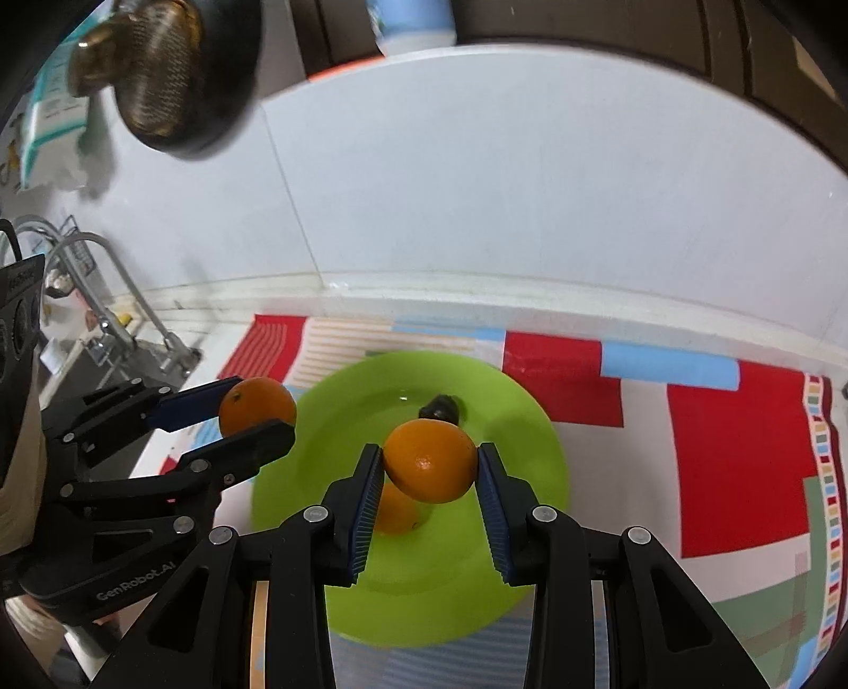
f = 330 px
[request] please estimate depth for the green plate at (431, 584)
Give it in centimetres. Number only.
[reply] 16.1
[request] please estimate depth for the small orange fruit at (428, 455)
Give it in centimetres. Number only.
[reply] 10.4
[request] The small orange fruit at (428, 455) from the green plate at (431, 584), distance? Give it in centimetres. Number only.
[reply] 11.5
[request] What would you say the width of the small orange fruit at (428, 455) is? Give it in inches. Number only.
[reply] 1.3
